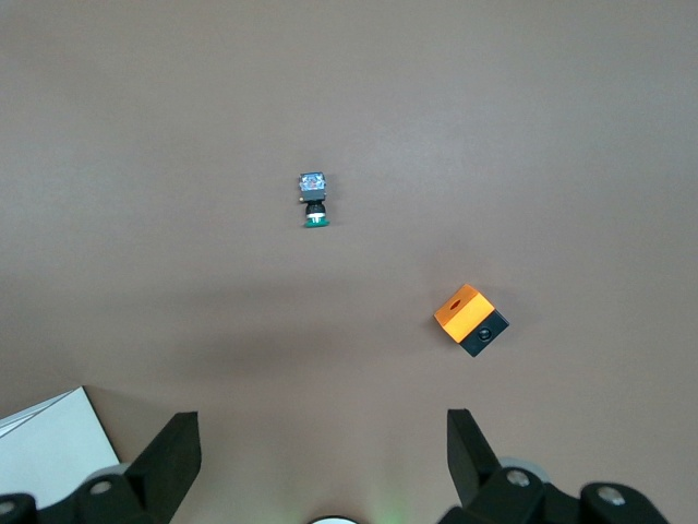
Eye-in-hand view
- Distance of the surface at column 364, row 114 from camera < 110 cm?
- Yep
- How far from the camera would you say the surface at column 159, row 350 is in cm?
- 68.0 cm
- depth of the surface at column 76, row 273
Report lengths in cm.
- 66.6 cm
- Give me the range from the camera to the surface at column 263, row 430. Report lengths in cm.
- 69.7 cm
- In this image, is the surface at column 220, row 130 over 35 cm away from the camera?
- Yep
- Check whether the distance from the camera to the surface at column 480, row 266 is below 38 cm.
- Nope
